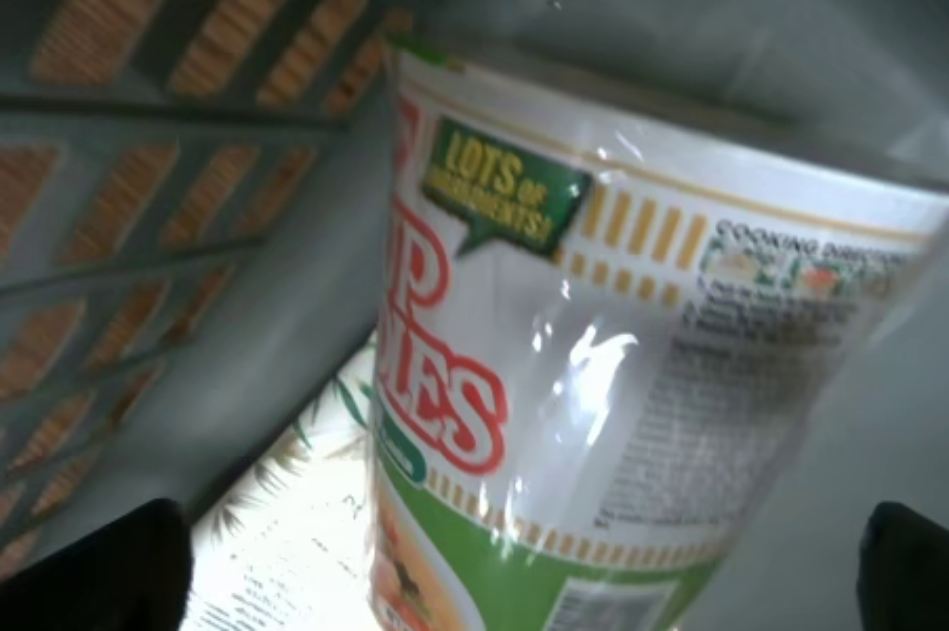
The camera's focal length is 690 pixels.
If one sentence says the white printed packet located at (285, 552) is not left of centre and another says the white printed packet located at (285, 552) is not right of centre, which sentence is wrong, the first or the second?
the first

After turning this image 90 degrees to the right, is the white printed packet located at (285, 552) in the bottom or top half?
top

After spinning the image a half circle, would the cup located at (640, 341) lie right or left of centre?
left

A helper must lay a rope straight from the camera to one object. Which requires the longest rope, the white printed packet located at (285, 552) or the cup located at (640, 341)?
the white printed packet

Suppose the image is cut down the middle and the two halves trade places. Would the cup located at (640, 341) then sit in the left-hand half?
yes

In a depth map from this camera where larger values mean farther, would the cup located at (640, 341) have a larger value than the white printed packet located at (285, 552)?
no

